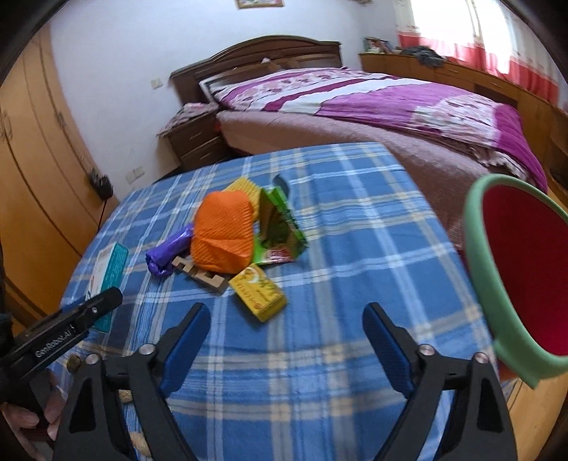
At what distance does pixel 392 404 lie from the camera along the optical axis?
0.097m

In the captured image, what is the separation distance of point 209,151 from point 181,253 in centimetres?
158.5

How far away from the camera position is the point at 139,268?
0.234m

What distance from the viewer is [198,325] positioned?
93 millimetres

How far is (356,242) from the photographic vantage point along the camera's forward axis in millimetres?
191

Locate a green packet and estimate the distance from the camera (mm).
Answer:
(278, 227), 194 mm

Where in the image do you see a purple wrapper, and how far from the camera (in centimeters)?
(167, 253), 20.7 centimeters

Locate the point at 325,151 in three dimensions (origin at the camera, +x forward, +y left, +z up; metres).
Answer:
(0.330, -0.066, 0.155)

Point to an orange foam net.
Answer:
[223,234]

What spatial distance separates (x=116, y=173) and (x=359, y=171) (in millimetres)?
1992

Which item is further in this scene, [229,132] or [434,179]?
[229,132]

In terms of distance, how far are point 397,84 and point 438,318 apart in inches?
68.69

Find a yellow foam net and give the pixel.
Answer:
(245, 190)

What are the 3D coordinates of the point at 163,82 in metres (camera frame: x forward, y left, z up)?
(1.227, 1.029, 1.392)

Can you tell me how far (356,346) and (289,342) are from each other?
4.7cm

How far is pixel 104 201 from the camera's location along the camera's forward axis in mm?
1140

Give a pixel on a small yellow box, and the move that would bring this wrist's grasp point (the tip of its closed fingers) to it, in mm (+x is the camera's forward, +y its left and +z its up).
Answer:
(258, 291), offset (29, 21, 3)

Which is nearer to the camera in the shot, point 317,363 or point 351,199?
point 317,363

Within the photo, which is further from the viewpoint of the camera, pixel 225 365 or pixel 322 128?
pixel 322 128

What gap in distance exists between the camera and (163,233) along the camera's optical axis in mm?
272

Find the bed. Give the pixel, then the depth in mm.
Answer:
(354, 102), 687 mm

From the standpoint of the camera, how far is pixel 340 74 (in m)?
1.587

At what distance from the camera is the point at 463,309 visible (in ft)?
0.398
